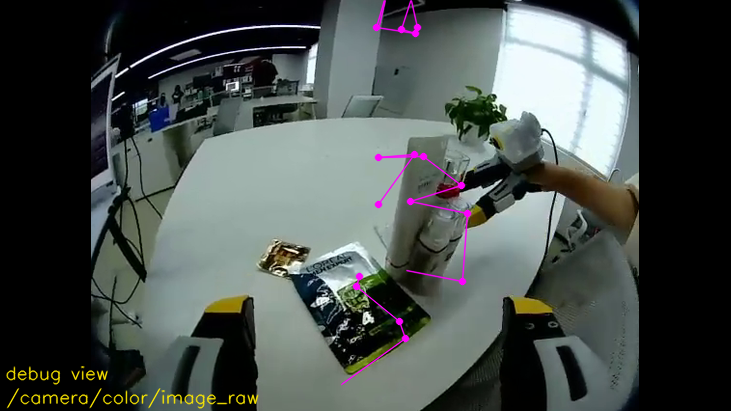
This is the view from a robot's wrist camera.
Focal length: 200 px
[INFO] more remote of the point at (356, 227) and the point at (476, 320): point at (356, 227)
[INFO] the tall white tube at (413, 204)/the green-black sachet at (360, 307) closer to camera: tall white tube
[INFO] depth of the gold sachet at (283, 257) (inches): 10.7
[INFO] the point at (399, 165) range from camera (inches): 23.1
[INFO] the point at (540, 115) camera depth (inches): 58.5
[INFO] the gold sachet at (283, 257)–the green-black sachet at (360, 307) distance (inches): 5.2
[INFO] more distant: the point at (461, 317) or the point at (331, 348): point at (461, 317)
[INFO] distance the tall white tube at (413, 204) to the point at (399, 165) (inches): 16.6
